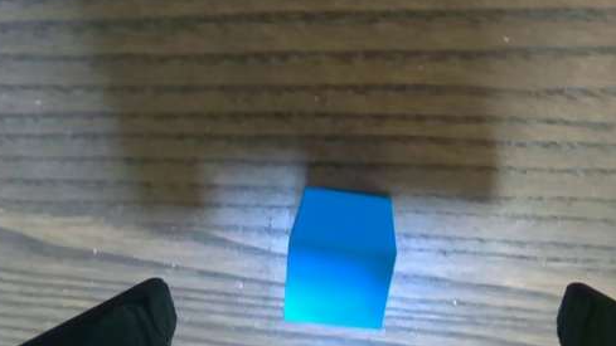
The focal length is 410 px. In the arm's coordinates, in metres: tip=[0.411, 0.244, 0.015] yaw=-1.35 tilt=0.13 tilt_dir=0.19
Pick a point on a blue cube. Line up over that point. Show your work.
Blue cube: at (342, 257)
Spot straight below the gripper: (364, 292)
Offset right in the image ≈ -0.005 m
Offset up in the image ≈ 0.009 m
Image right, in the arm's axes = (cos(yaw), sin(yaw)) = (cos(-1.35), sin(-1.35)) = (0.219, -0.976)
Image up, in the arm's axes = (-sin(yaw), cos(yaw)) = (0.976, 0.219)
Move = offset right × image right + offset up × image up = -0.005 × (0.219, -0.976) + 0.009 × (0.976, 0.219) = (0.008, 0.007) m
Target = tip + move = (0.411, 0.244) + (0.008, 0.007) = (0.419, 0.251) m
Distance to move = √(0.008² + 0.007²) = 0.011 m
Already lined up (within 0.02 m)? 0.011 < 0.02, so yes
